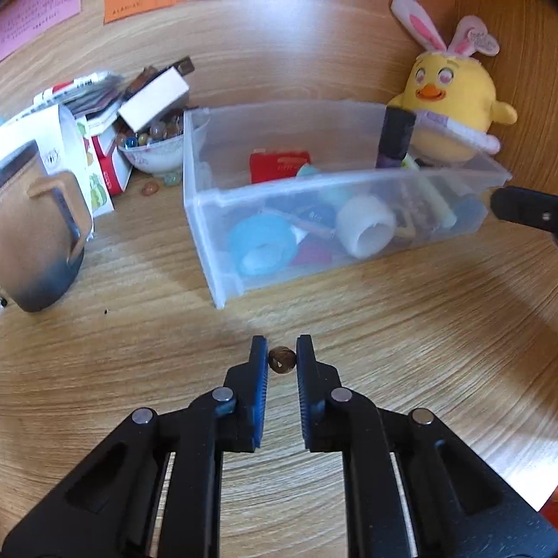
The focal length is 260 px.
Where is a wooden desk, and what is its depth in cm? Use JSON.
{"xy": [434, 344], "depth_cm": 14.2}
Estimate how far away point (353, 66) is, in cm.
28.7
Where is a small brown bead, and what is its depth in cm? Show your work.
Position in the image: (282, 360)
Edge pixels: (282, 346), (282, 374)
Size in the image = 374 - 346 = 28 px
Actual size ≈ 1.4 cm
Distance from the camera = focal length * actual size / size in the image = 260 * 1.4 / 28 = 13.0 cm
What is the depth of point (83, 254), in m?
0.185
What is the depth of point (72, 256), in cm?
15.5
